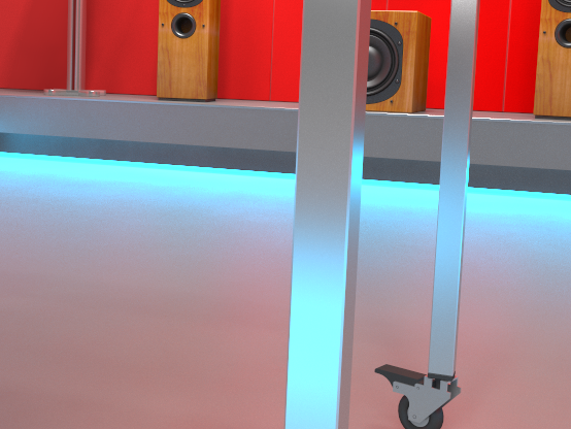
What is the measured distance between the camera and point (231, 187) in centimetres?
297

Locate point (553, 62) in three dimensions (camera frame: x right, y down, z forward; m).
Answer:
(0.93, -0.53, 3.21)

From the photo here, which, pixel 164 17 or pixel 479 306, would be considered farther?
pixel 164 17

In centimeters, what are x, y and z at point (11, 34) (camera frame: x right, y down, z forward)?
(-134, -88, 439)

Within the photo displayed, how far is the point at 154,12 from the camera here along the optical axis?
4.16 m

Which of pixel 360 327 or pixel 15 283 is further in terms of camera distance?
pixel 15 283

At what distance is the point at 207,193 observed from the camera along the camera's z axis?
2792 millimetres

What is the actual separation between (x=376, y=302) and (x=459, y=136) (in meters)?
0.67

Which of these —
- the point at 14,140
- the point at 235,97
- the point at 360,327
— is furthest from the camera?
the point at 235,97

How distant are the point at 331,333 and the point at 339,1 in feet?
0.47

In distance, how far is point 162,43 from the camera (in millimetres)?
3566

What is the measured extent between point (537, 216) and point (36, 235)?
4.65ft

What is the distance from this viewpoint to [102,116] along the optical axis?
11.3ft

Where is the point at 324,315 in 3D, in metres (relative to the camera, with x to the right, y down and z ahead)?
(0.02, 0.04, 0.41)

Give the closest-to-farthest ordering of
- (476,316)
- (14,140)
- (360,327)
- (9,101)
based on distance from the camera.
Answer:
1. (360,327)
2. (476,316)
3. (9,101)
4. (14,140)

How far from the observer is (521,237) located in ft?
7.38

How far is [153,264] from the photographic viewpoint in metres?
1.74

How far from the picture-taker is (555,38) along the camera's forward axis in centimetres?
320

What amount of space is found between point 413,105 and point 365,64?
2.95 meters

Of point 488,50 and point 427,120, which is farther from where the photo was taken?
point 488,50

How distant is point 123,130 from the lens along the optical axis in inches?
135

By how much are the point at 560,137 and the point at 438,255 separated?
7.22 ft

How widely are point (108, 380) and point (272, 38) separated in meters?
3.09
